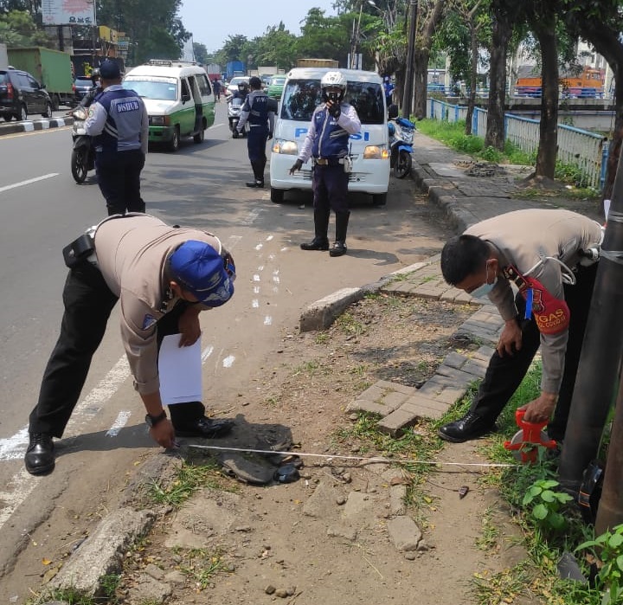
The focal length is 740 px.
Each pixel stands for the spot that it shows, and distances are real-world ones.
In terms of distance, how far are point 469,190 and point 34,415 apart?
9.41m

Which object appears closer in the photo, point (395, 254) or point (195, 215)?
point (395, 254)

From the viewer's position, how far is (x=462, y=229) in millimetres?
9164

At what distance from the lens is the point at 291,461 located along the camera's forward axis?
3.68m

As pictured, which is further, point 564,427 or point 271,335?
point 271,335

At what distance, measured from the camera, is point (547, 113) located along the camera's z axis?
12555mm

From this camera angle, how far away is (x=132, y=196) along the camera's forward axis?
7.64 metres

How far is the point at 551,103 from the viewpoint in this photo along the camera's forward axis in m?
12.5

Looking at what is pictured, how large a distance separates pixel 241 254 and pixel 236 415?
3.96 meters

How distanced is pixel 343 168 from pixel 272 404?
13.3 feet

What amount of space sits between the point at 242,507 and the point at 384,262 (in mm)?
4913

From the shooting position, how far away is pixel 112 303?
3.67 metres

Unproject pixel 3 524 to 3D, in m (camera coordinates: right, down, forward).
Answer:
(-1.36, 0.98, 3.28)

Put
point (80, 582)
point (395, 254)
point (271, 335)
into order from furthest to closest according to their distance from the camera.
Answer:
point (395, 254) → point (271, 335) → point (80, 582)

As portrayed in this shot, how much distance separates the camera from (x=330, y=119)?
779 centimetres

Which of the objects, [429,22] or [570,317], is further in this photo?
[429,22]

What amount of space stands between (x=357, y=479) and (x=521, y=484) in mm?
748

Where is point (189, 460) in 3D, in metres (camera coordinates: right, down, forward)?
(-0.59, 0.76, 3.58)

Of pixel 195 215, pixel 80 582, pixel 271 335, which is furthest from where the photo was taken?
pixel 195 215

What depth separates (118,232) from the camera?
3387mm

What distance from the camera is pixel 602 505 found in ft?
8.53

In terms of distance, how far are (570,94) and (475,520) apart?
37.9 m

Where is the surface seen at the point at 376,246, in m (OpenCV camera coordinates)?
(0.77, -0.66, 8.73)
